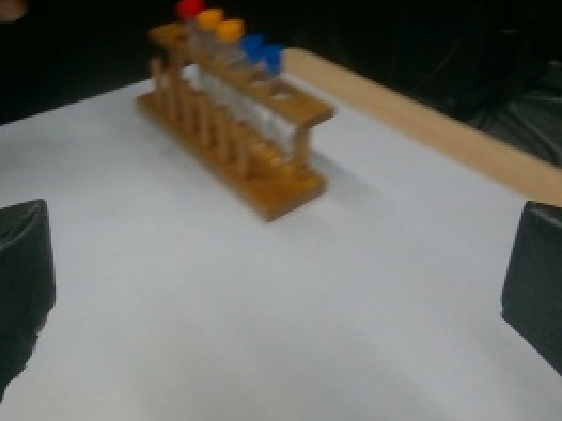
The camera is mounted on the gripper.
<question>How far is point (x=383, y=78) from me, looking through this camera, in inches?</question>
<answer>Approximately 63.1 in.</answer>
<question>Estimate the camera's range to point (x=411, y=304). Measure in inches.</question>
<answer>Roughly 13.1 in from the viewpoint.</answer>
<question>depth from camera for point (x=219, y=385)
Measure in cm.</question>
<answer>28.0 cm or so.</answer>
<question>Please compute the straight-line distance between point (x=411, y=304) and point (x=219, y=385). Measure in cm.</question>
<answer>~14.3 cm</answer>
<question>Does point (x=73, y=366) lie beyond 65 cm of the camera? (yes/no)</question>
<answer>No</answer>
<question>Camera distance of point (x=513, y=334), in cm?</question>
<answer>32.0 cm.</answer>
